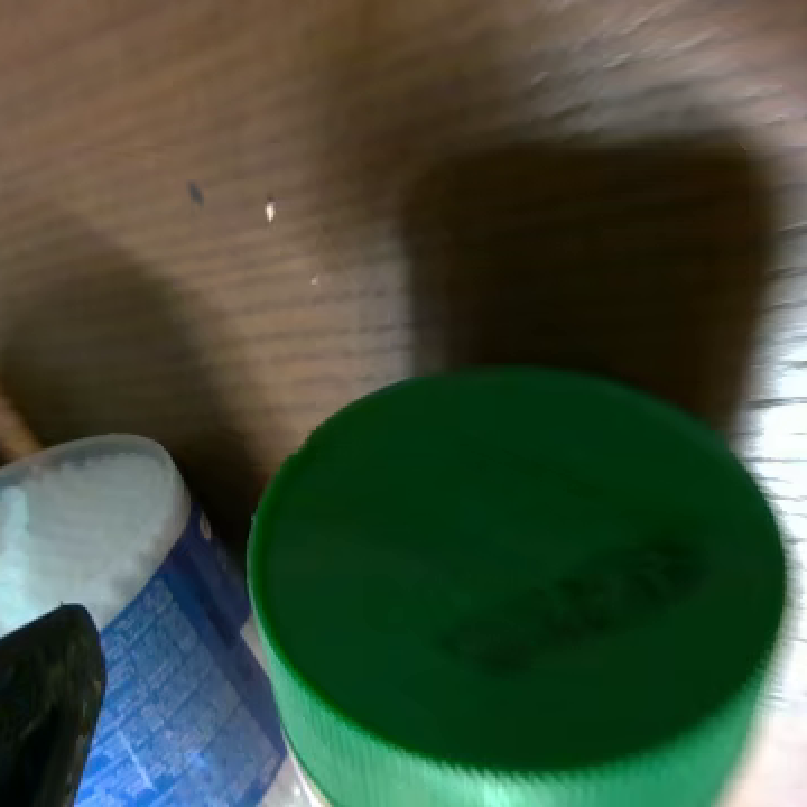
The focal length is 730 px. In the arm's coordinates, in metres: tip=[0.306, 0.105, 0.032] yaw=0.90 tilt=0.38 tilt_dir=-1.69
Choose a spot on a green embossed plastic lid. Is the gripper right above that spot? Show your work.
Green embossed plastic lid: pixel (516, 548)
Spot straight below the gripper: (534, 456)
Gap right in the image ≈ 0.007 m, after correcting for the viewing angle (in raw pixels, the point is left of the landing spot)
Gap up in the image ≈ 0.021 m, after correcting for the viewing angle (in raw pixels, the point is below the landing spot)
Image right, in the arm's axes = (cos(yaw), sin(yaw)) = (cos(0.90), sin(0.90)) = (0.622, 0.783)
Image up, in the arm's axes = (-sin(yaw), cos(yaw)) = (-0.783, 0.622)
Move = gap right × image right + gap up × image up = 0.007 × (0.622, 0.783) + 0.021 × (-0.783, 0.622) = (-0.012, 0.019) m
New position = tip + move = (0.306, 0.105) + (-0.012, 0.019) = (0.294, 0.124) m
Distance to move = √((-0.012)² + 0.019²) = 0.022 m
Lined up (within 0.02 m)? 0.022 ≥ 0.02, so no
